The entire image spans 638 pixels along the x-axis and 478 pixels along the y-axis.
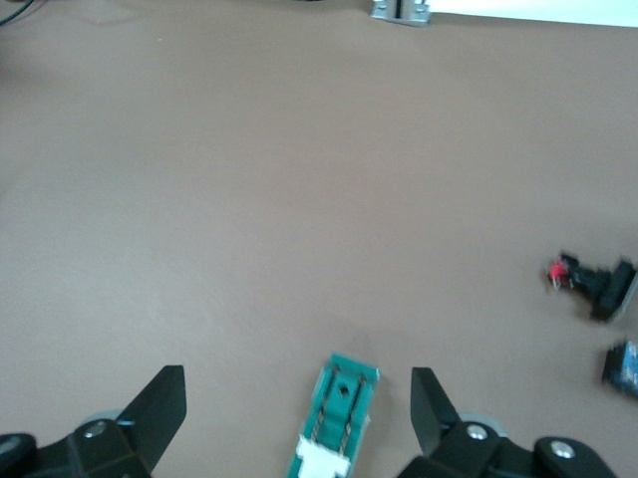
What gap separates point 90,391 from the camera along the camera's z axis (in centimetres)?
35.6

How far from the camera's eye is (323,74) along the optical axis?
525 millimetres

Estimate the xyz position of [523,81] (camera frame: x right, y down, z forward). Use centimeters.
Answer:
(25.6, -20.6, 48.6)

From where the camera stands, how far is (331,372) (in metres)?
0.303

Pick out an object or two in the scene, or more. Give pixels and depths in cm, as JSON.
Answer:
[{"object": "load switch", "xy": [336, 418], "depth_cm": 28.9}]

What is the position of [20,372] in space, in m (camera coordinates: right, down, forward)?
(-0.292, 0.126, 0.371)

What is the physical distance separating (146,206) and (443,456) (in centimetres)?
43.8

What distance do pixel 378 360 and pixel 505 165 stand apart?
261 mm

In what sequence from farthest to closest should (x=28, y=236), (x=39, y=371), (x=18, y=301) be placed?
1. (x=28, y=236)
2. (x=18, y=301)
3. (x=39, y=371)

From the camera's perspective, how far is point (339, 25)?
57.1 centimetres

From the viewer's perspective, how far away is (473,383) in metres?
0.330

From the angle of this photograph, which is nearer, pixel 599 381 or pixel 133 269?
pixel 599 381

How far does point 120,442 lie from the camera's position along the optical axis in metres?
0.102

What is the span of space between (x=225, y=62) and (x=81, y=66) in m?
0.231

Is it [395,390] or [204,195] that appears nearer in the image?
[395,390]

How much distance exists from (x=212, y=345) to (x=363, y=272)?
6.35 inches

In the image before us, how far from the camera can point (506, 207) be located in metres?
0.405

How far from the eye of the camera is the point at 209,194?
0.450 metres
